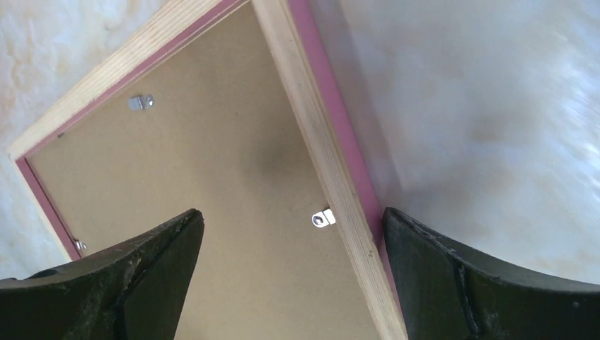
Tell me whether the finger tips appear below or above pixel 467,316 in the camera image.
Above
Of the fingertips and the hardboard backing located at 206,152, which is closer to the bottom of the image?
The fingertips
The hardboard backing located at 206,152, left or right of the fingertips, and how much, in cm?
5.2 centimetres to the left
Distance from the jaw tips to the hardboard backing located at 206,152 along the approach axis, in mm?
Around 48 millimetres
